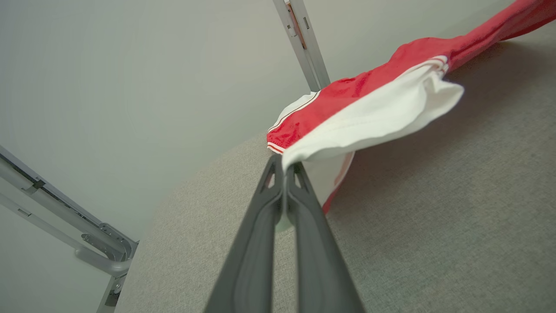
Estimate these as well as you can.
**How far into the scene is pixel (x=460, y=173), counting from the camera? Answer in a sentence.**
I'd say 203 mm.

**Camera distance of pixel (x=55, y=94)? Tell me briefly.**
Maybe 608 mm.

**Please tell me whether pixel (x=175, y=40) or pixel (x=485, y=84) is farther from the camera. Answer in a sentence.**
That's pixel (x=175, y=40).

**Say the depth of pixel (x=139, y=125). Answer in a sentence.**
It's roughly 707 mm from the lens.

**What is the Euclidean distance between pixel (x=139, y=125) and pixel (x=55, y=94)? Tell me briefly.**
approx 243 mm

